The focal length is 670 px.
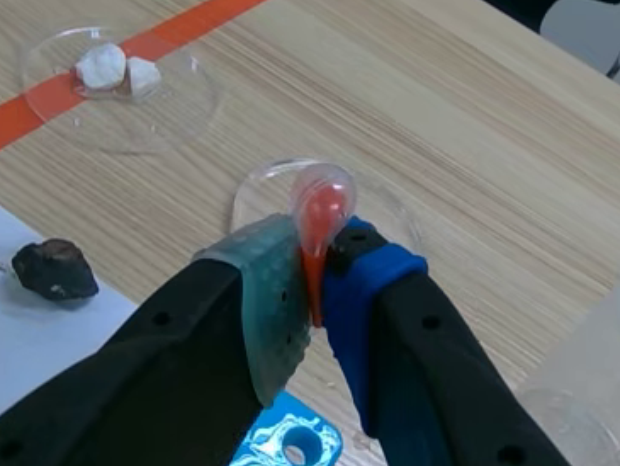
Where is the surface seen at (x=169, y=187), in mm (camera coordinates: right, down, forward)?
(-62, -20, 302)

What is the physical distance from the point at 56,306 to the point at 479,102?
28.0 cm

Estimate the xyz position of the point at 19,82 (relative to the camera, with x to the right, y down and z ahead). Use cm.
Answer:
(-13.2, -6.9, 31.7)

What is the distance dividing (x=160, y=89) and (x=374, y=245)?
0.855ft

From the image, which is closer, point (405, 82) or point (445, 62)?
point (405, 82)

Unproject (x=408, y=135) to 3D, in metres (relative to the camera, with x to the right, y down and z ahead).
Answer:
(0.056, -0.055, 0.373)

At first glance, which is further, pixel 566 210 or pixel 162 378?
pixel 566 210

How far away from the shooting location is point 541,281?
1.081 ft

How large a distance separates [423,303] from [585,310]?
26.6 centimetres

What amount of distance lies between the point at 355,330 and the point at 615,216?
0.330m

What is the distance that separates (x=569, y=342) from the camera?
0.786 ft

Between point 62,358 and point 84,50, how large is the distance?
6.76 inches

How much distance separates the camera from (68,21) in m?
0.354

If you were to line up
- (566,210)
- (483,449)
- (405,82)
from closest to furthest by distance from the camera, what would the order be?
(483,449) < (566,210) < (405,82)

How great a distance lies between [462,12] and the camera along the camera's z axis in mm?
484

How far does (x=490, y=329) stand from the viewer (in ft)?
0.987

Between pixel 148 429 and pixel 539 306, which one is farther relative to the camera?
pixel 539 306

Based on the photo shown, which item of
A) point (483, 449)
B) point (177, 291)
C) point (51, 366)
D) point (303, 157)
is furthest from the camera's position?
point (303, 157)

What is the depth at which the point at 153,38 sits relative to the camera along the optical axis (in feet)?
1.195

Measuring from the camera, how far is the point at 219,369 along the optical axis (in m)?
0.091

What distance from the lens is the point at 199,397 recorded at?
0.280 ft

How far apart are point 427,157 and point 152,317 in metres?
0.297

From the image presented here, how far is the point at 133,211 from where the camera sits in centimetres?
28.9
